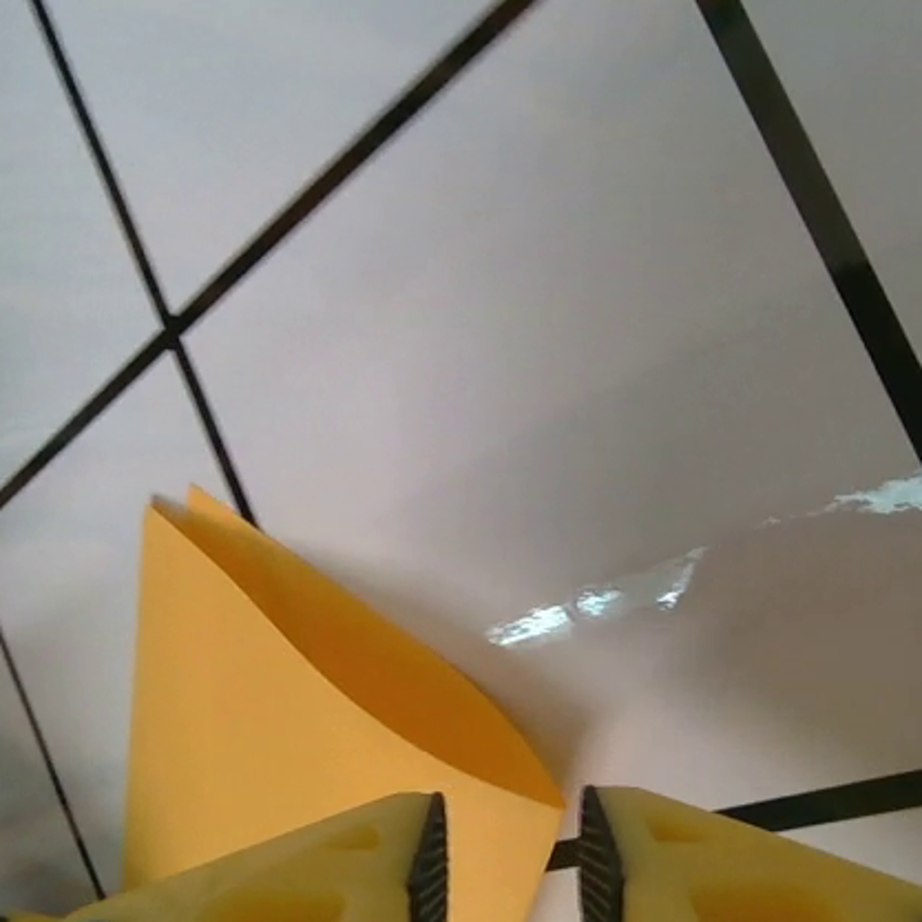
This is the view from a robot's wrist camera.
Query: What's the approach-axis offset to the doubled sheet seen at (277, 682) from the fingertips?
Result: Approximately 0.053 m
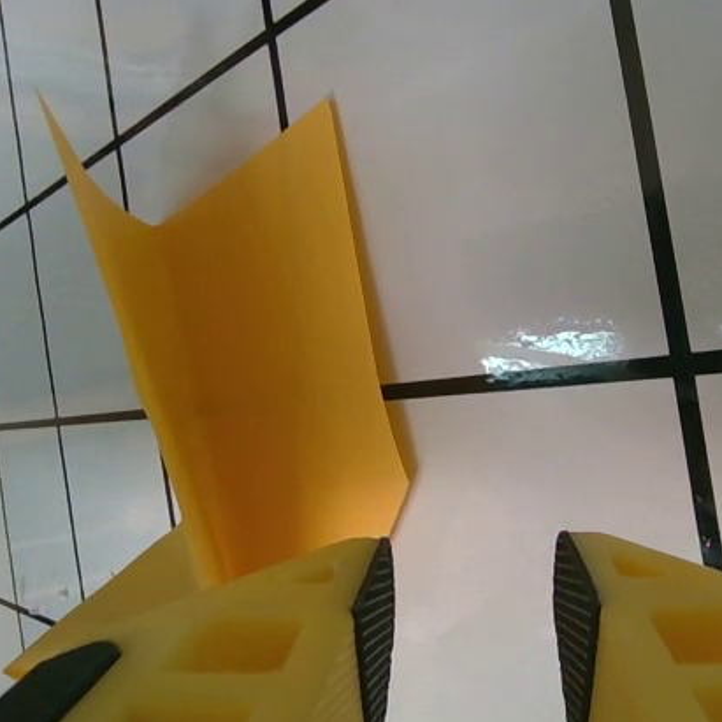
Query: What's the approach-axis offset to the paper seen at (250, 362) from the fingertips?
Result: Approximately 0.111 m
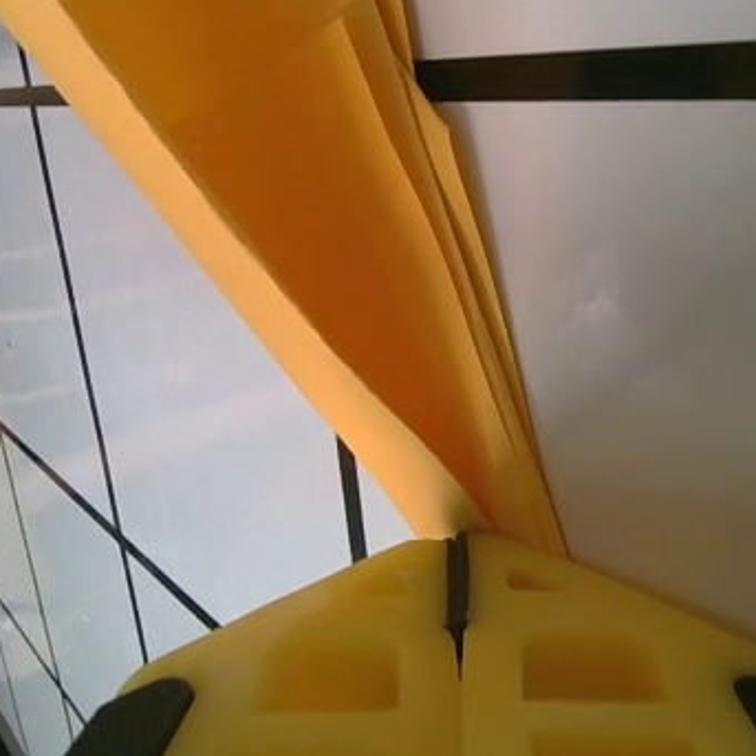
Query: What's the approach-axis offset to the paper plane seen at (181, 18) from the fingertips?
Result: Approximately 0.008 m
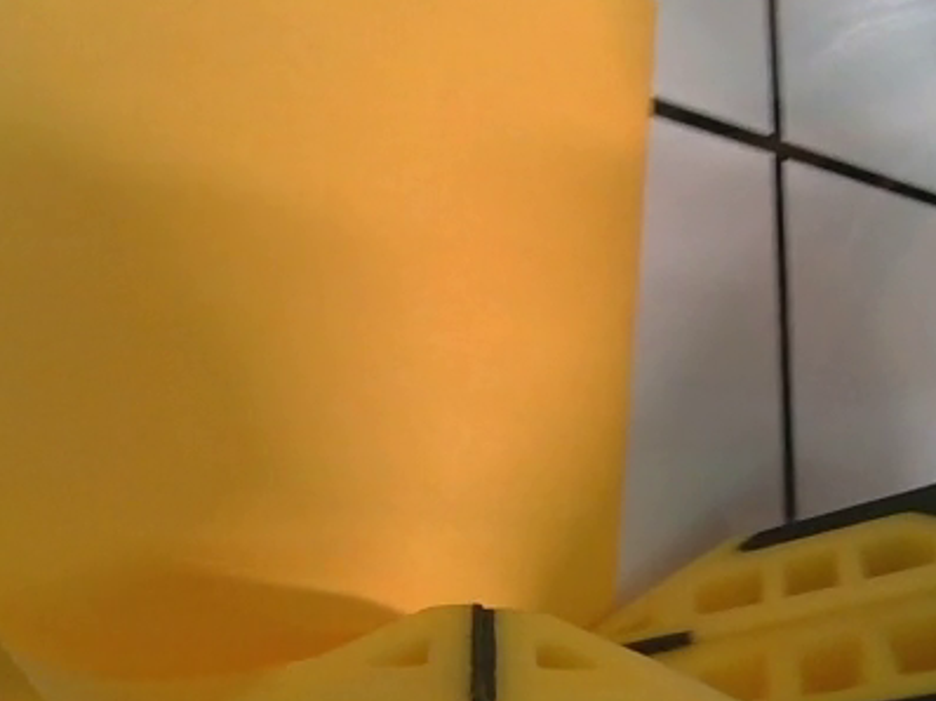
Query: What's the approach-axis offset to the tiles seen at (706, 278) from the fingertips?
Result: Approximately 0.088 m
